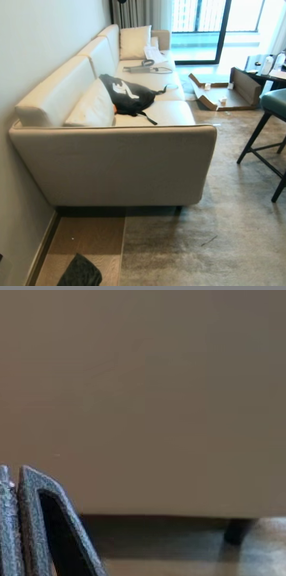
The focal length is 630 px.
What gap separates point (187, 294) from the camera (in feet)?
2.540

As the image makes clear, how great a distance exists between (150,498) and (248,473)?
14.2cm

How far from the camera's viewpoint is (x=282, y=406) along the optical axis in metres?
0.916

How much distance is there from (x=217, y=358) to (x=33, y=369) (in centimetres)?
22.5

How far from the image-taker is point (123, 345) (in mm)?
800

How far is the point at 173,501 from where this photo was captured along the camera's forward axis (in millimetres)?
1010

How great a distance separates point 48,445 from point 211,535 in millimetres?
447

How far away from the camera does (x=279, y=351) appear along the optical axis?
0.853m

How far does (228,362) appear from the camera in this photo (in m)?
0.849

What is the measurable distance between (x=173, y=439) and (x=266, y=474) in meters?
0.167

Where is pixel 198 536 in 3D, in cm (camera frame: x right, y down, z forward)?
(9.7, 19.0, 120.3)

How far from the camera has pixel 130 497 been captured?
0.986 meters

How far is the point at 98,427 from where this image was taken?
88.1 cm

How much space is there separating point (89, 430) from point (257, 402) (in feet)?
0.711

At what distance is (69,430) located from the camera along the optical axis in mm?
873

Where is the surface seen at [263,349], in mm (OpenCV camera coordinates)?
(135, -96, 846)

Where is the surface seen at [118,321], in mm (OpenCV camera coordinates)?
(-32, -128, 777)
